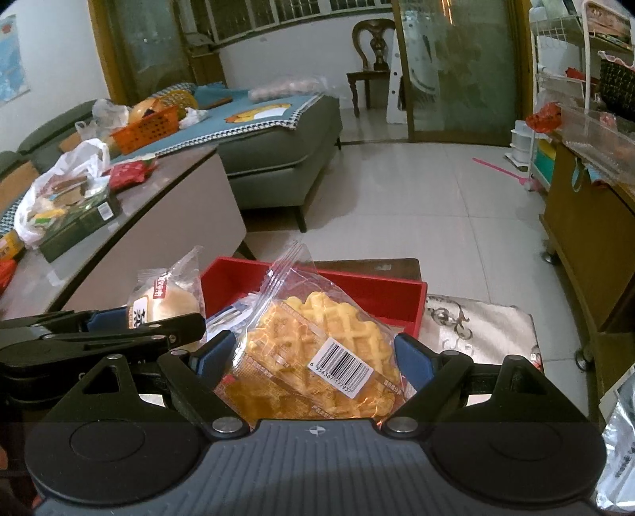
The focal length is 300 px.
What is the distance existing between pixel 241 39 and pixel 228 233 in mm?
2883

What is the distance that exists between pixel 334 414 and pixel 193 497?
0.09 m

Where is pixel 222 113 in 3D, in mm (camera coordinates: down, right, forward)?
(-650, -394, 1066)

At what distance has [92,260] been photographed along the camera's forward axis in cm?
38.4

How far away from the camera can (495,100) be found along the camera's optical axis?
1.26 metres

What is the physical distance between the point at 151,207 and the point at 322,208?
727 millimetres

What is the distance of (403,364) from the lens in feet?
0.38

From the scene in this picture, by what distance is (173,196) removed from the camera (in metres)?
0.57

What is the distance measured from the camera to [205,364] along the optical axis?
97mm

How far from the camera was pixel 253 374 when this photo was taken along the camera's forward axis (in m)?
0.12

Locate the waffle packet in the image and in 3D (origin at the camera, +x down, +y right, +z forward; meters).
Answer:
[317, 353], at (0.035, 0.000, 0.121)

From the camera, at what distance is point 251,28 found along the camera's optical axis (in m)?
2.28

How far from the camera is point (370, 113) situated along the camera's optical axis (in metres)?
2.30

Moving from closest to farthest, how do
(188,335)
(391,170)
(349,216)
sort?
(188,335) → (349,216) → (391,170)

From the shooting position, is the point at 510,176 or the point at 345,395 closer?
the point at 345,395

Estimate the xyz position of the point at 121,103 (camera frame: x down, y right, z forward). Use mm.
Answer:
(-1340, -1585, 1723)

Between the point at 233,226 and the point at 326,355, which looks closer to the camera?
the point at 326,355

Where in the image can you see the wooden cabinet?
[587, 237]

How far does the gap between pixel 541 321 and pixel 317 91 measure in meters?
1.11
